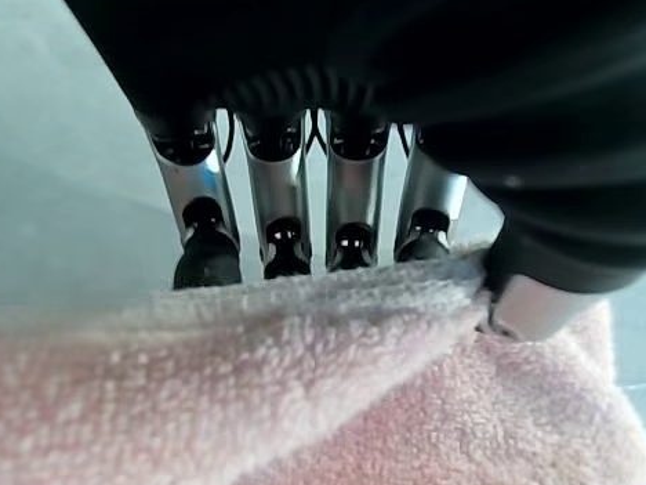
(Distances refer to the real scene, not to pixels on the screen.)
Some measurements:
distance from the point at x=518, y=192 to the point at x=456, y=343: 5.5 cm
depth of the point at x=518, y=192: 6.6 cm
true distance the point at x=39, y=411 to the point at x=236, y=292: 4.8 cm
